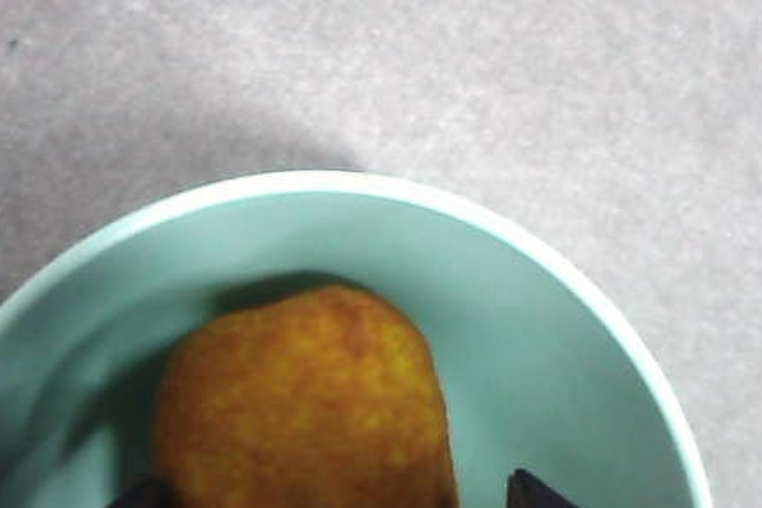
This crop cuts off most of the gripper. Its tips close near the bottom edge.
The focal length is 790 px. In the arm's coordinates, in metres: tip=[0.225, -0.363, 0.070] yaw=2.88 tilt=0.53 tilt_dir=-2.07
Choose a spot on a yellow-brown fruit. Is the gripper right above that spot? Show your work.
Yellow-brown fruit: at (305, 487)
Going straight down, the gripper lands at: (346, 497)
Offset right in the image ≈ -0.008 m
Offset up in the image ≈ 0.001 m
Image right, in the arm's axes = (cos(yaw), sin(yaw)) = (cos(2.88), sin(2.88)) = (-0.966, 0.259)
Image up, in the arm's axes = (-sin(yaw), cos(yaw)) = (-0.259, -0.966)
Move = offset right * image right + offset up * image up = -0.008 * (-0.966, 0.259) + 0.001 * (-0.259, -0.966) = (0.007, -0.003) m
Target = tip + move = (0.225, -0.363) + (0.007, -0.003) = (0.232, -0.366) m
Length of the move = sqrt(0.007^2 + (-0.003)^2) = 0.008 m
Lined up (within 0.02 m)? 0.008 < 0.02, so yes
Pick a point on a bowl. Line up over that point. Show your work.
Bowl: at (604, 394)
Going straight down, the gripper lands at: (346, 497)
Offset right in the image ≈ 0.043 m
Offset up in the image ≈ 0.016 m
Image right, in the arm's axes = (cos(yaw), sin(yaw)) = (cos(2.88), sin(2.88)) = (-0.966, 0.259)
Image up, in the arm's axes = (-sin(yaw), cos(yaw)) = (-0.259, -0.966)
Move = offset right * image right + offset up * image up = 0.043 * (-0.966, 0.259) + 0.016 * (-0.259, -0.966) = (-0.046, -0.004) m
Target = tip + move = (0.225, -0.363) + (-0.046, -0.004) = (0.179, -0.367) m
Length of the move = sqrt((-0.046)^2 + (-0.004)^2) = 0.046 m
Lined up before the move (within 0.02 m)? 0.046 >= 0.02, so no
